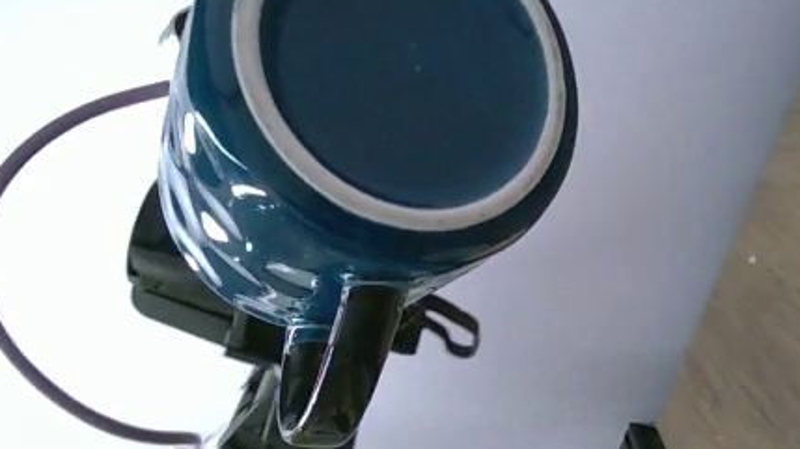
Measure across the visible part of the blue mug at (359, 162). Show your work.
Real span ~ 7.1 cm
Opposite edges: (188, 16), (477, 263)
Apparent span = sqrt((477 - 188)**2 + (263 - 16)**2) = 380 px
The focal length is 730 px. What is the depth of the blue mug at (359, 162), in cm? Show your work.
Depth = focal length * real span / apparent span = 730 * 7.1 / 380 = 13.6 cm
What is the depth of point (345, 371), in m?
0.165
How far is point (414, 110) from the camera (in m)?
0.145
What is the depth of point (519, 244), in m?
0.754
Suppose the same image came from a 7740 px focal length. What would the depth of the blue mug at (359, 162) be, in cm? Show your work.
Depth = focal length * real span / apparent span = 7740 * 7.1 / 380 = 144.6 cm
